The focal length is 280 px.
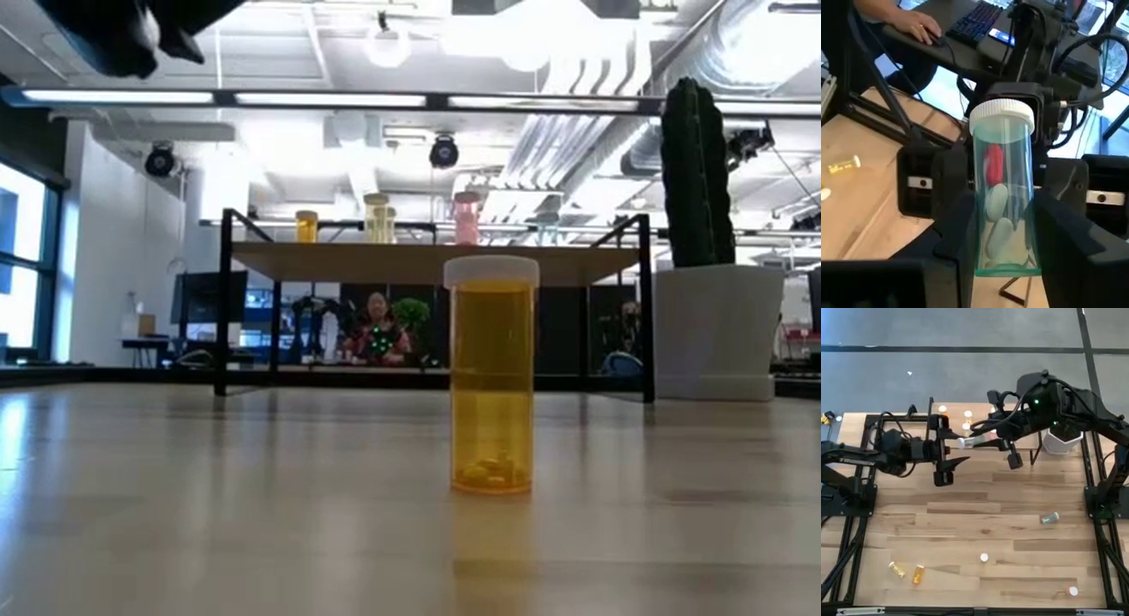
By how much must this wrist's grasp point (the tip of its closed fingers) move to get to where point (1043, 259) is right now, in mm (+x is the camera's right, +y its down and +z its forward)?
(9, 14, -23)

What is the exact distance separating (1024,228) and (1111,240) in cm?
3.4

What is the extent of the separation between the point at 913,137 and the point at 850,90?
193mm

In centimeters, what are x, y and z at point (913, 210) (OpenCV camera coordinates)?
(-5.5, 5.0, 24.6)

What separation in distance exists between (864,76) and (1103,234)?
63.6cm

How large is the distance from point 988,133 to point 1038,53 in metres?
0.344

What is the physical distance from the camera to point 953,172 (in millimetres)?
219

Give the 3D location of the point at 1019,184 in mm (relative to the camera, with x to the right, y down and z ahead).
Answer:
(16, 11, 100)

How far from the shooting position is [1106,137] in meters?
2.723

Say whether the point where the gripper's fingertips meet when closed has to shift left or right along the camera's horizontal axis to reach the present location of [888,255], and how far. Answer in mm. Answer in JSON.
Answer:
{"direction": "left", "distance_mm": 175}

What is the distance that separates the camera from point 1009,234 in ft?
0.312

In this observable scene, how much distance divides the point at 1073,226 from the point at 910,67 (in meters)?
1.031

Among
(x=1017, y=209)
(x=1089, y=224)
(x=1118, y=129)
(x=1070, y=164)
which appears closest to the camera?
(x=1089, y=224)

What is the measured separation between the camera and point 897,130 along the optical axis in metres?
0.719

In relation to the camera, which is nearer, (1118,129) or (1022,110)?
(1022,110)

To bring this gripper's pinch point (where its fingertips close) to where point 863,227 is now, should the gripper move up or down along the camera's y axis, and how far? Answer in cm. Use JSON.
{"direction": "down", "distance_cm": 12.5}

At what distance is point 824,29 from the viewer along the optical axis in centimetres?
56.4

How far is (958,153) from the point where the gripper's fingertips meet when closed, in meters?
0.123

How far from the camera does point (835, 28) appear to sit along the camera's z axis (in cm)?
55.4

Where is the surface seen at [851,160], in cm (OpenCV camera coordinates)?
(-27.4, 1.4, 61.8)

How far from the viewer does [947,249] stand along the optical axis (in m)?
0.063

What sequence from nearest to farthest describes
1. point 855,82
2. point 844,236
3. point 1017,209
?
point 1017,209
point 844,236
point 855,82

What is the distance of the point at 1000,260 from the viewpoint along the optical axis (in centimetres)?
9.3

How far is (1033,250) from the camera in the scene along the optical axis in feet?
0.306

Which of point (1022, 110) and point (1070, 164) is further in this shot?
point (1070, 164)

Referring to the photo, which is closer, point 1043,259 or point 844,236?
point 1043,259

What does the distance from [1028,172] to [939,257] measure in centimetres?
5.4
